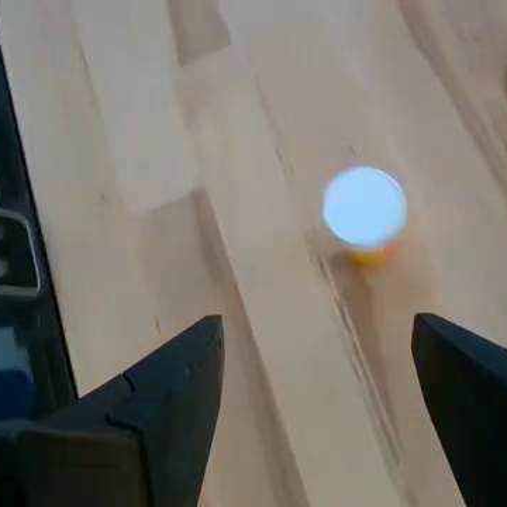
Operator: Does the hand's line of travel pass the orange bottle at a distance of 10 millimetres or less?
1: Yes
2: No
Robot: 2
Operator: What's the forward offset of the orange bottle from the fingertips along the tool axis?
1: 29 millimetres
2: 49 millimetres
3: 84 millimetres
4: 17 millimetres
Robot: 2
